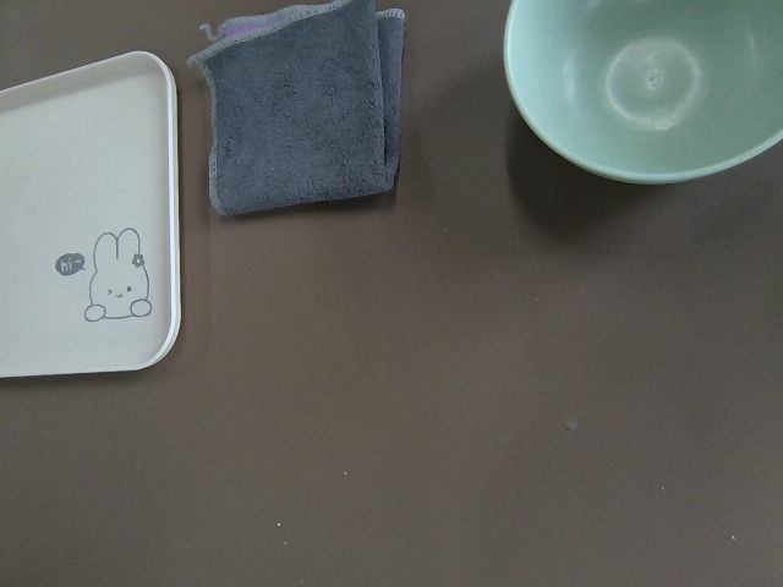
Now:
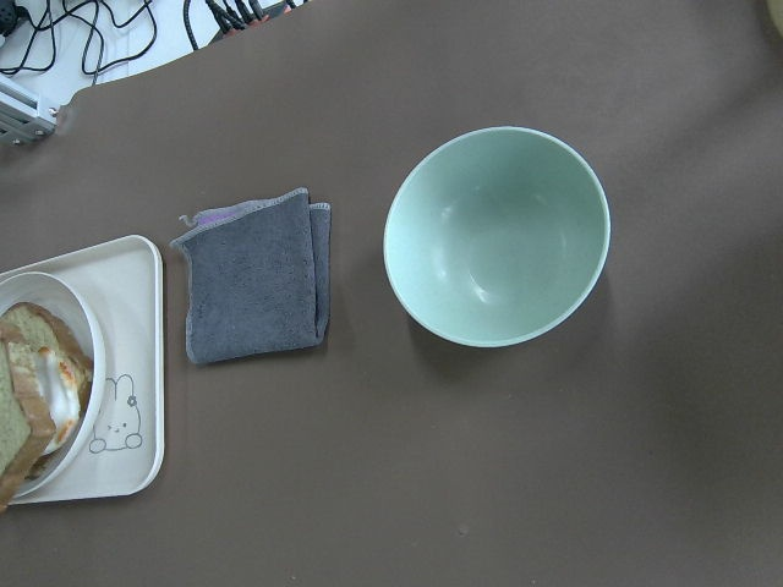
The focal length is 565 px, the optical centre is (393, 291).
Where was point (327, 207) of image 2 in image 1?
[401, 15]
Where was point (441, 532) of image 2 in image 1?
[539, 426]
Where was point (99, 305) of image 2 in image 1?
[95, 142]
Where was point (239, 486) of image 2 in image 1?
[276, 363]
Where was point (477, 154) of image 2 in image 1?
out of view
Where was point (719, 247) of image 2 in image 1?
out of view
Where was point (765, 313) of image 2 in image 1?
out of view
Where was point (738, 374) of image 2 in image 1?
out of view
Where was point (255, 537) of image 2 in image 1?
[296, 424]
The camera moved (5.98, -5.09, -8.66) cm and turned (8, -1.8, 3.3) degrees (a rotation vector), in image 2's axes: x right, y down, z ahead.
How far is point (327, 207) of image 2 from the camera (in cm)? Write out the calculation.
Same point in image 1: (401, 15)
Lens distortion: small
With the camera's turn undone = (401, 15) rotated by (-8, 1.8, -3.3) degrees = (405, 106)
Shift in y = 106 − 207 = -101 px
Pixels from centre = 106 − 291 = -185 px
Depth = (focal length × move down − pixels from centre × move ahead) / shift = (565 × (-5.09) − (-185) × (-8.66)) / (-101) = (-2875.85 − 1602.1) / (-101) = -4477.95 / (-101) = 44.3 cm
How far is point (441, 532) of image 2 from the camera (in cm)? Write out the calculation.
Same point in image 1: (539, 426)
Lens distortion: small
With the camera's turn undone = (539, 426) rotated by (-8, 1.8, -3.3) degrees = (575, 505)
Shift in x = 575 − 441 = 134 px
Pixels from centre = 575 − 393 = 182 px
Depth = (focal length × move right − pixels from centre × move ahead) / shift = (565 × 5.98 − 182 × (-8.66)) / 134 = (3378.7 − (-1576.12)) / 134 = 4954.82 / 134 = 37.0 cm
